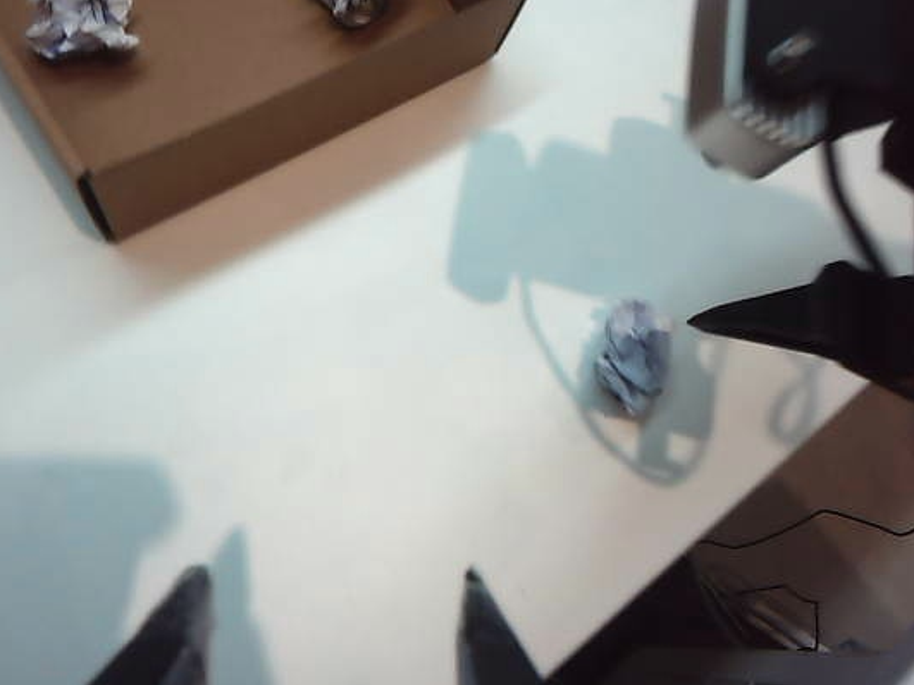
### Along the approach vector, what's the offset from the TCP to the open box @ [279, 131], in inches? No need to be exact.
10 in.

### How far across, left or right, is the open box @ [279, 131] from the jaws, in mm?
47 mm left.

